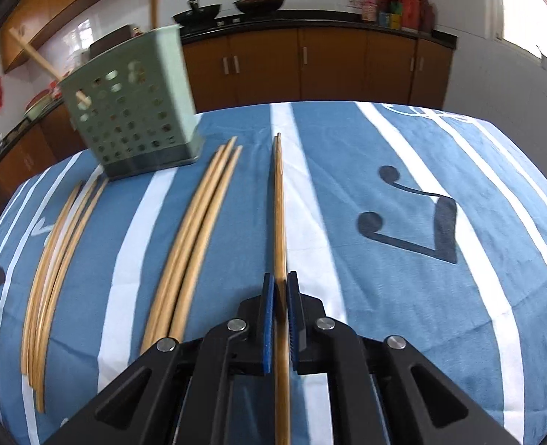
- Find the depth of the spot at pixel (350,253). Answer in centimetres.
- 14.3 cm.
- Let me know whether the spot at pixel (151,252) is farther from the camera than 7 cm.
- Yes.
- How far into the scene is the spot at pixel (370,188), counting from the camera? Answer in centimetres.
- Looks like 18.1 cm.
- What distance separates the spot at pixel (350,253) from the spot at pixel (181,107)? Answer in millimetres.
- Best guess: 196 mm.
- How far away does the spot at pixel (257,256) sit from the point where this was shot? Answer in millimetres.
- It's about 148 mm away.
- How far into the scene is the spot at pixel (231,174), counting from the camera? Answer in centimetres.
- Roughly 20.5 cm.
